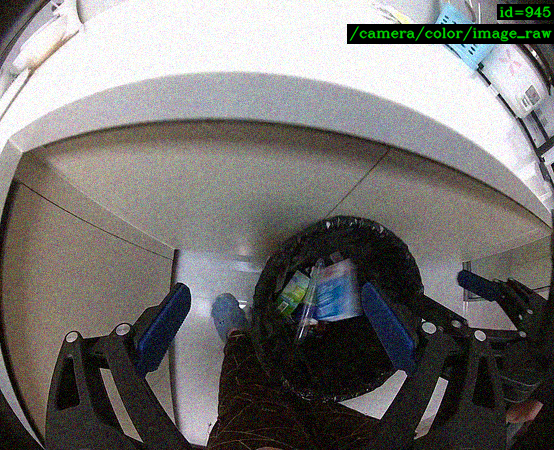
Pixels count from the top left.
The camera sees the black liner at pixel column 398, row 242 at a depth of 29.6 cm.
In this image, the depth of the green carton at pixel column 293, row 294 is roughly 45.9 cm.
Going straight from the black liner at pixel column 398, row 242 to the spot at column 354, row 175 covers 16.3 cm.
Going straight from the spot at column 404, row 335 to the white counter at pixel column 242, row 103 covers 13.7 cm.
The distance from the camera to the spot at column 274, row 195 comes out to 26.8 cm.
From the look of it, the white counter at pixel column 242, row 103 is 10.5 cm from the camera.
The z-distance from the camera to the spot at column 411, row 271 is 28.7 cm.
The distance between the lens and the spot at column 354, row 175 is 20.7 cm.
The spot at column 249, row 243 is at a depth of 56.7 cm.
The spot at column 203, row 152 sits 18.1 cm from the camera.
